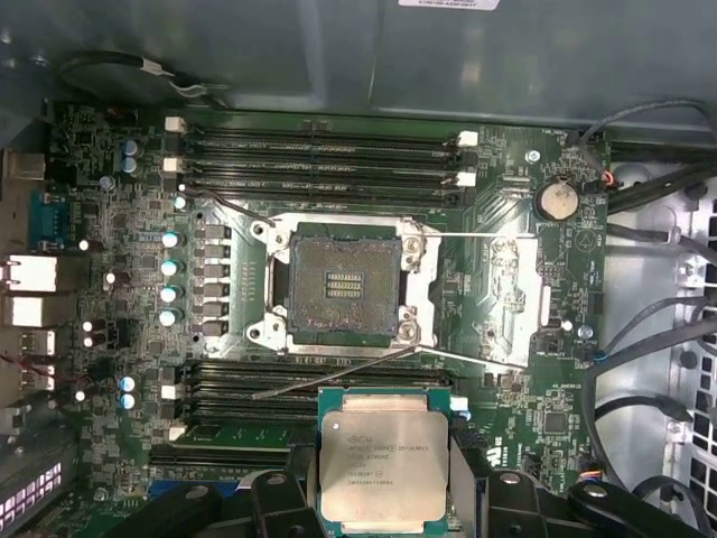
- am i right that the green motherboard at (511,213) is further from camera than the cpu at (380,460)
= yes
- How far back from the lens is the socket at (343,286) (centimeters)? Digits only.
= 24.0
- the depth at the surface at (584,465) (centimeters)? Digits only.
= 24.9
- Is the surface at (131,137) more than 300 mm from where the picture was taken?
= no
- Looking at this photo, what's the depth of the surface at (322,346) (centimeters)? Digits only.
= 24.2
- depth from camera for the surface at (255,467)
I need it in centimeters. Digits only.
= 24.2
